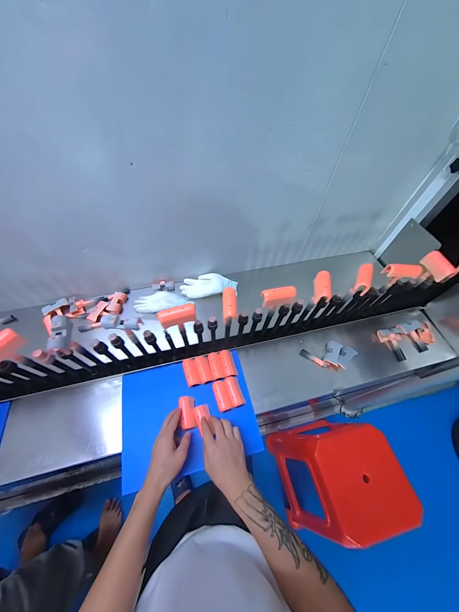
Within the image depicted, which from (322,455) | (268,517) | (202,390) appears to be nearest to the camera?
(268,517)

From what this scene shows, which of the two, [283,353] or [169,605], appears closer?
[169,605]

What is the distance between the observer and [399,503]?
733 millimetres

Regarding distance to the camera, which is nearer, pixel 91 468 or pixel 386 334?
pixel 386 334

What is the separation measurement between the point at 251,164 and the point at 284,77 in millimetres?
191

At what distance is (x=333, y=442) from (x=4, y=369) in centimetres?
101.8

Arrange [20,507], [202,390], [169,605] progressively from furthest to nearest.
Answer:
[20,507] > [202,390] > [169,605]

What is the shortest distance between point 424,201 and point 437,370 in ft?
1.981

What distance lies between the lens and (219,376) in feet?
2.015

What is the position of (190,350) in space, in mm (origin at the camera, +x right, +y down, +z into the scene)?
(-117, 133, 654)

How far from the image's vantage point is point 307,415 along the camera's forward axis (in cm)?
139.3

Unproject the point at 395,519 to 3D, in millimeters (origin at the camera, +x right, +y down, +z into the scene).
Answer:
(546, 700, 714)

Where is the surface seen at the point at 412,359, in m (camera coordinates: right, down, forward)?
(0.717, 0.210, 0.853)

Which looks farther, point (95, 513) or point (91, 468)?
point (91, 468)

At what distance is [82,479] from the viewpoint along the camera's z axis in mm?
1157

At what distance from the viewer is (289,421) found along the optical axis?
1373mm

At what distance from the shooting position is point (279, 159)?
619 millimetres

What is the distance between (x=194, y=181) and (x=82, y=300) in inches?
22.13

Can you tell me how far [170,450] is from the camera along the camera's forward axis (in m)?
0.459

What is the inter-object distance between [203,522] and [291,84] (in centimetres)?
101.6

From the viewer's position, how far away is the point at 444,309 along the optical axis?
0.745 m

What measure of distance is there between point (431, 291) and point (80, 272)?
3.867 ft

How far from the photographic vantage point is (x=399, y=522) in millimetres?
710
